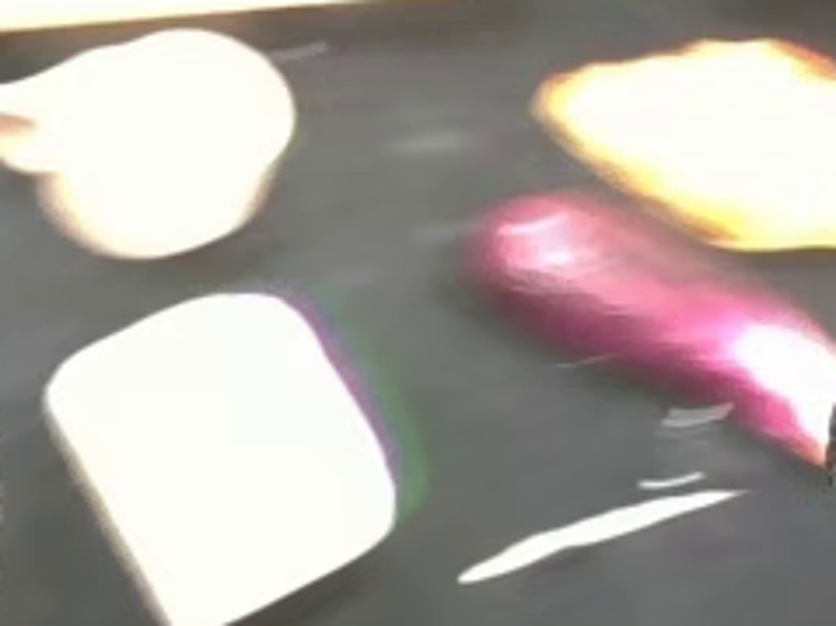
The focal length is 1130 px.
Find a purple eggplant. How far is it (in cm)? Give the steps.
Location: (627, 295)
Endpoints: (639, 371), (693, 250)
Size in pixels = √((693 − 639)² + (371 − 250)²) = 133 px
Real size ≈ 4.3 cm
Depth = focal length × real size ÷ size in pixels = 1130 × 4.3 ÷ 133 = 36.5 cm
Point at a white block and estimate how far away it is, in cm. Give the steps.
Location: (208, 417)
Endpoints: (152, 316), (299, 590)
Size in pixels = √((299 − 152)² + (590 − 316)²) = 311 px
Real size ≈ 8.6 cm
Depth = focal length × real size ÷ size in pixels = 1130 × 8.6 ÷ 311 = 31.2 cm
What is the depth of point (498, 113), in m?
0.419
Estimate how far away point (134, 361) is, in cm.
30.6
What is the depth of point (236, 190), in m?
0.349
